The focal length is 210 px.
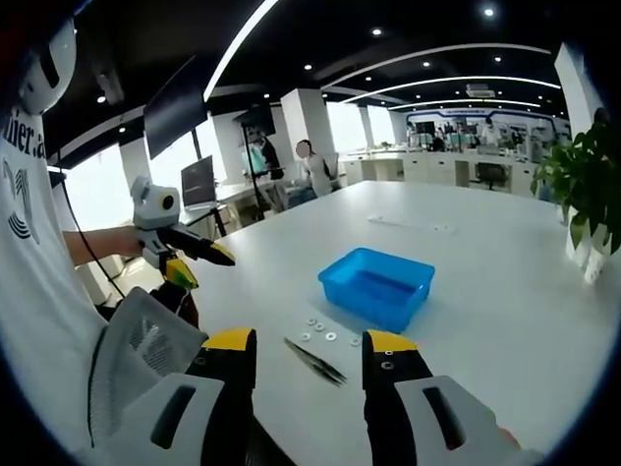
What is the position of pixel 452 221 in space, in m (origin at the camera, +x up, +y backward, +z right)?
(0.037, -0.531, 0.435)

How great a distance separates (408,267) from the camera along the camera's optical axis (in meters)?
0.330

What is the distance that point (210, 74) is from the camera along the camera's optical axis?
2070 mm

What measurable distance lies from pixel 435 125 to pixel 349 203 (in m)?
5.084

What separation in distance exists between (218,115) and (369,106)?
398.1 centimetres

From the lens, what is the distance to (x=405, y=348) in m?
0.076

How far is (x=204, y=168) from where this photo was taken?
2.938 ft

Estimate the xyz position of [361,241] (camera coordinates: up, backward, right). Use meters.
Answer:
(-0.022, -0.544, 0.135)

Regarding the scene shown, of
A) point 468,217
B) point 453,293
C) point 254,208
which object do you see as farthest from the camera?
point 254,208

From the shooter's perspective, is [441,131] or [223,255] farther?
[441,131]

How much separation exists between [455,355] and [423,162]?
2.677 meters

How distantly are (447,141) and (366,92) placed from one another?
239.9 cm

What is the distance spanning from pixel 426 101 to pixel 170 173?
21.495ft

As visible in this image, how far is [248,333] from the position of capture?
0.096 metres

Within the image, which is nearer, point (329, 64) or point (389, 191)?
point (389, 191)

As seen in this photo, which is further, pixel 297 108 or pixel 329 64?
pixel 297 108

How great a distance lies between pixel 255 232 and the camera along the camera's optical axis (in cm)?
79.3

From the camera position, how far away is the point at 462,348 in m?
0.189

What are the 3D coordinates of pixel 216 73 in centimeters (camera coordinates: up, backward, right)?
(225.2, -205.5, -131.0)

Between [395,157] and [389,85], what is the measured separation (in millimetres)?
2885

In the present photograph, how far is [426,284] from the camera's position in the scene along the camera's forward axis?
0.866 ft

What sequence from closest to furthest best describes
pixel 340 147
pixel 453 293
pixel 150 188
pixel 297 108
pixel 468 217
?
pixel 150 188, pixel 453 293, pixel 468 217, pixel 297 108, pixel 340 147

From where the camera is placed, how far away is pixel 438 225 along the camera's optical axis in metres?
0.528
